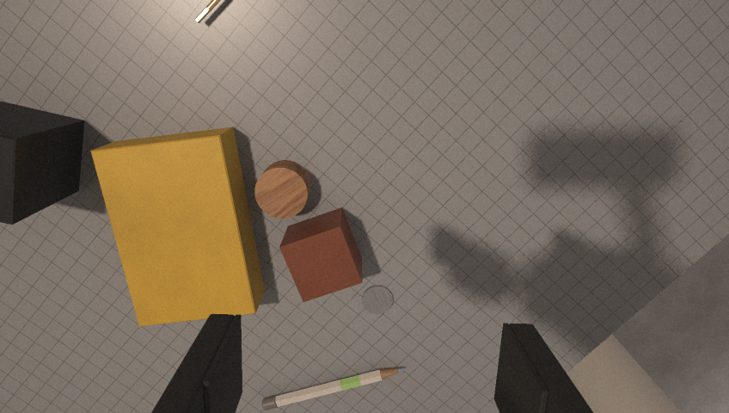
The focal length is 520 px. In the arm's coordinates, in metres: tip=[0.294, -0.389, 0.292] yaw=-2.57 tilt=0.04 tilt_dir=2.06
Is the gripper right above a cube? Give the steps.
Cube: pixel (321, 255)
Where the gripper would land: (363, 162)
Offset right in the picture ~ -0.024 m
Offset up in the picture ~ -0.050 m
Picture right, in the arm's axes = (cos(yaw), sin(yaw)) = (cos(-2.57), sin(-2.57)) = (-0.841, -0.541)
Picture up, in the arm's axes = (-sin(yaw), cos(yaw)) = (0.541, -0.841)
Move = offset right * picture right + offset up * picture up = -0.024 * (-0.841, -0.541) + (-0.050) * (0.541, -0.841) = (-0.007, 0.055) m
Goal = tip + move = (0.294, -0.389) + (-0.007, 0.055) = (0.287, -0.334) m
Length of the move = sqrt((-0.007)**2 + 0.055**2) = 0.055 m
Lined up (within 0.02 m)? 0.055 >= 0.02, so no
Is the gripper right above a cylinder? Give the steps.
Cylinder: pixel (283, 189)
Where the gripper would land: (363, 162)
Offset right in the picture ~ -0.050 m
Offset up in the picture ~ -0.014 m
Picture right, in the arm's axes = (cos(yaw), sin(yaw)) = (cos(-2.57), sin(-2.57)) = (-0.841, -0.541)
Picture up, in the arm's axes = (-sin(yaw), cos(yaw)) = (0.541, -0.841)
Move = offset right * picture right + offset up * picture up = -0.050 * (-0.841, -0.541) + (-0.014) * (0.541, -0.841) = (0.034, 0.039) m
Goal = tip + move = (0.294, -0.389) + (0.034, 0.039) = (0.328, -0.350) m
Length of the move = sqrt(0.034**2 + 0.039**2) = 0.052 m
Lined up (within 0.02 m)? 0.052 >= 0.02, so no
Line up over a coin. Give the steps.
Coin: pixel (377, 299)
Where the gripper would land: (363, 162)
Offset right in the picture ~ 0.013 m
Offset up in the picture ~ -0.098 m
Picture right, in the arm's axes = (cos(yaw), sin(yaw)) = (cos(-2.57), sin(-2.57)) = (-0.841, -0.541)
Picture up, in the arm's axes = (-sin(yaw), cos(yaw)) = (0.541, -0.841)
Move = offset right * picture right + offset up * picture up = 0.013 * (-0.841, -0.541) + (-0.098) * (0.541, -0.841) = (-0.064, 0.075) m
Goal = tip + move = (0.294, -0.389) + (-0.064, 0.075) = (0.230, -0.314) m
Length of the move = sqrt((-0.064)**2 + 0.075**2) = 0.099 m
Lined up before moving (within 0.02 m)? 0.099 >= 0.02, so no
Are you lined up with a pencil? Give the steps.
Pencil: pixel (327, 388)
Where the gripper would land: (363, 162)
Offset right in the picture ~ -0.019 m
Offset up in the picture ~ -0.168 m
Picture right, in the arm's axes = (cos(yaw), sin(yaw)) = (cos(-2.57), sin(-2.57)) = (-0.841, -0.541)
Picture up, in the arm's axes = (-sin(yaw), cos(yaw)) = (0.541, -0.841)
Move = offset right * picture right + offset up * picture up = -0.019 * (-0.841, -0.541) + (-0.168) * (0.541, -0.841) = (-0.075, 0.152) m
Goal = tip + move = (0.294, -0.389) + (-0.075, 0.152) = (0.219, -0.237) m
Length of the move = sqrt((-0.075)**2 + 0.152**2) = 0.169 m
Lined up (within 0.02 m)? 0.169 >= 0.02, so no
